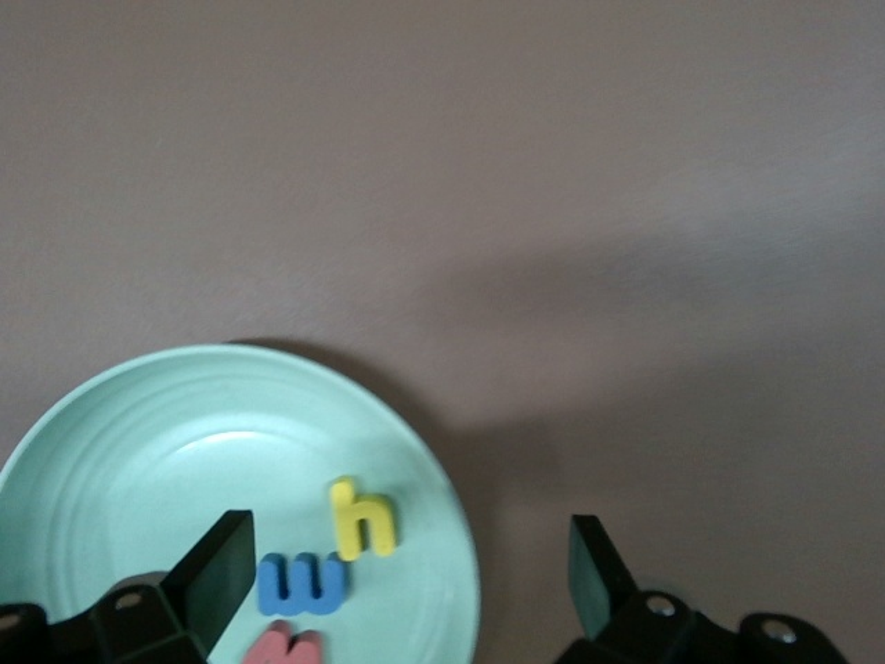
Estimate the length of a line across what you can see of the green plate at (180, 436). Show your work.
Physical size ≈ 18.2 cm
Opposite edges: (9, 461), (470, 533)
Apparent size = sqrt((470 - 9)^2 + (533 - 461)^2) = 467 px
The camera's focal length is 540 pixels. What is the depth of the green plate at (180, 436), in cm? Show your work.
Distance from the camera = focal length * physical size / apparent size = 540 * 18.2 / 467 = 21.0 cm
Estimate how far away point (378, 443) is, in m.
0.22
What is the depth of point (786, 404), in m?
0.23
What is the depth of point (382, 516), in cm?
22.4
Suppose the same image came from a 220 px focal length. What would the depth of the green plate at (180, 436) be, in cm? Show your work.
Distance from the camera = focal length * physical size / apparent size = 220 * 18.2 / 467 = 8.6 cm
